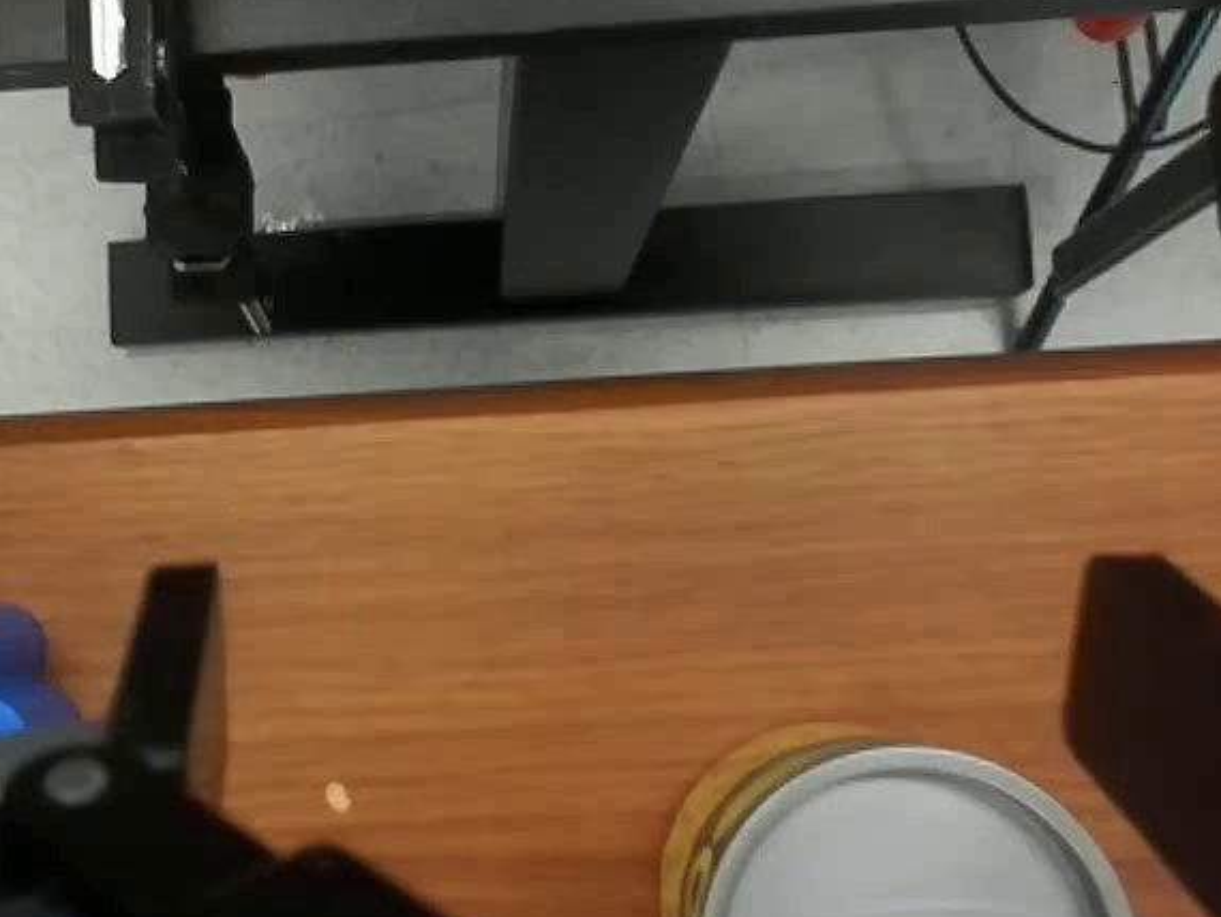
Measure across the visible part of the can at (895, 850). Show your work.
Physical size ≈ 8.0 cm
Edges: (665, 844), (1106, 857)
Apparent size = sqrt((1106 - 665)^2 + (857 - 844)^2) = 441 px
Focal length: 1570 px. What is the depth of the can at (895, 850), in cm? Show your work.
Depth = focal length * physical size / apparent size = 1570 * 8.0 / 441 = 28.5 cm
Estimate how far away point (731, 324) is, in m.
1.06
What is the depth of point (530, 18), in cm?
33.6
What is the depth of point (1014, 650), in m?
0.31
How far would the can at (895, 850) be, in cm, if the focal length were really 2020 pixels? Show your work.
Depth = focal length * physical size / apparent size = 2020 * 8.0 / 441 = 36.6 cm
